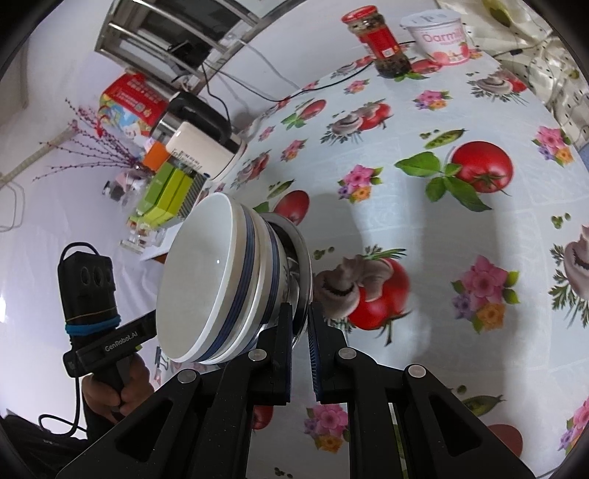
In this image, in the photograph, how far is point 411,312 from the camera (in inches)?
6.21

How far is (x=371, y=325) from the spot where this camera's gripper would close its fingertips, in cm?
8.4

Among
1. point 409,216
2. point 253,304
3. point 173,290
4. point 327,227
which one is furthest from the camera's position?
point 327,227

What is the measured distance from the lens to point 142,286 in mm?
1073

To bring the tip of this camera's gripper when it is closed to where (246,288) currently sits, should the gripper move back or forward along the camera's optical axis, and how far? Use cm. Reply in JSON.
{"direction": "back", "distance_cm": 2.6}

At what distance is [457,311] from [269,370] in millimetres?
142

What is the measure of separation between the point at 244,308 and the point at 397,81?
399 millimetres

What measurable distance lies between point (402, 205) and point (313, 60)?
1.873 feet

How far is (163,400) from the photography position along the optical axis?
50 mm

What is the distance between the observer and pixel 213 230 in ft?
0.509

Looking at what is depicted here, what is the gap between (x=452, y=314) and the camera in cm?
13.4

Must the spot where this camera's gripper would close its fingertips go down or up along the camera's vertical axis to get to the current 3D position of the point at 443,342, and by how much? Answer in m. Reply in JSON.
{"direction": "down", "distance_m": 0.031}

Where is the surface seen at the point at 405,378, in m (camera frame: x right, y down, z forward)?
(0.038, 0.043, 0.061)

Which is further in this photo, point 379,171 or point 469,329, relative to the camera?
point 379,171

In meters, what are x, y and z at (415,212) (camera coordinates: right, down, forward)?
(0.112, -0.035, 0.185)

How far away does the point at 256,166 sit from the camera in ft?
1.445

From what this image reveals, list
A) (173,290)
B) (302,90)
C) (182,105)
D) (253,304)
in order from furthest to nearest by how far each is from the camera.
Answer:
(302,90)
(182,105)
(173,290)
(253,304)

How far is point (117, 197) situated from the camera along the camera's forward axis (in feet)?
3.115

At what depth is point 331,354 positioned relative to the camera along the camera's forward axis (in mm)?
78

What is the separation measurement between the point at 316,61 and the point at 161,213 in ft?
2.187

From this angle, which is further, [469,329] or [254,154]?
[254,154]

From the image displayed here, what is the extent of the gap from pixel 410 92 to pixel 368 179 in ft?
0.580

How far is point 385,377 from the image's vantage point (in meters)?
0.066

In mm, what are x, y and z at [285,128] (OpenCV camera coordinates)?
(-19, -265, 439)

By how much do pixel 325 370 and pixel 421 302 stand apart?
0.123 meters

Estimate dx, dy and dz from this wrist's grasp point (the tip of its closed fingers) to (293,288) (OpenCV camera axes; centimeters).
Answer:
(-0.1, -1.4, 0.3)

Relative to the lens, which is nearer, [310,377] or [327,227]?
[310,377]
